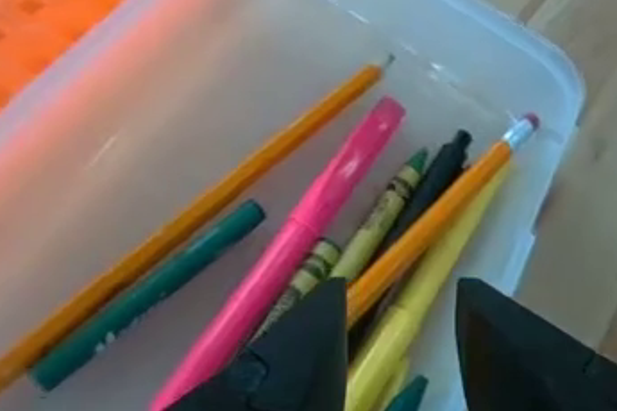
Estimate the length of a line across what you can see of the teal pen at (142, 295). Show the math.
Physical size ≈ 7.5 cm
Opposite edges: (36, 381), (258, 204)
Size in the image = √((258 - 36)² + (381 - 204)²) = 284 px
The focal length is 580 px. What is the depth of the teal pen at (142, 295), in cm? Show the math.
Distance from the camera = focal length · physical size / size in the image = 580 · 7.5 / 284 = 15.3 cm
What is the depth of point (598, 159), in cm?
23.5
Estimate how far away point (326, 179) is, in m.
0.184
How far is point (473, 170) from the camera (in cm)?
19.3
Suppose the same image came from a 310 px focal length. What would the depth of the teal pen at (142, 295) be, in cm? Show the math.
Distance from the camera = focal length · physical size / size in the image = 310 · 7.5 / 284 = 8.2 cm
